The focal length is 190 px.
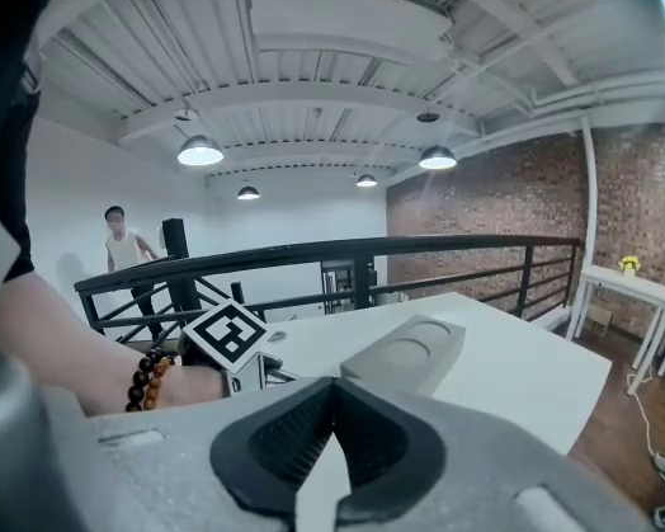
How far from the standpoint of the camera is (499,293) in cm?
108.9

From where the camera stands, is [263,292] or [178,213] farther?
[263,292]

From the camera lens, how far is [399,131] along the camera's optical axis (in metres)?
3.447

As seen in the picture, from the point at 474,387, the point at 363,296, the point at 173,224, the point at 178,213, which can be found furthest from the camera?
the point at 178,213

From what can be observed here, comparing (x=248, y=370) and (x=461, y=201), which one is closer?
(x=248, y=370)

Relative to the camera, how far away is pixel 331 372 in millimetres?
339

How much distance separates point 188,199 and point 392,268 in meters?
6.206

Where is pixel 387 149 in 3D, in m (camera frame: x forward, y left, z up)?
(4.241, -1.314, 2.855)

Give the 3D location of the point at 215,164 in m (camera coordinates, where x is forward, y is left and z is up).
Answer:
(4.017, 2.820, 2.499)

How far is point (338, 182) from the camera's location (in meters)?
5.662

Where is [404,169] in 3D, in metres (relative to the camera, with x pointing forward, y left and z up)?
(5.319, -2.126, 2.932)

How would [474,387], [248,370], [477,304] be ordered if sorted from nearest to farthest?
[248,370] → [474,387] → [477,304]

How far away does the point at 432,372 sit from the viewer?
0.762ft

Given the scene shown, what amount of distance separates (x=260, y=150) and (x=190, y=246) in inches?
100.55

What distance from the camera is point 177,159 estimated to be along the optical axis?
121.43 inches

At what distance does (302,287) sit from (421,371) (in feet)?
18.647

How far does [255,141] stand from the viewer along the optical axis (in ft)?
11.529

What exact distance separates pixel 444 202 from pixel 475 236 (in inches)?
144.37

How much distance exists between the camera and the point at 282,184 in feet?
17.304

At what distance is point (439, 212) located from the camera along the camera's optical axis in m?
4.067

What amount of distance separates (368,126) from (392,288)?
3769 mm

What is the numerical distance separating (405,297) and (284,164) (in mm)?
5313
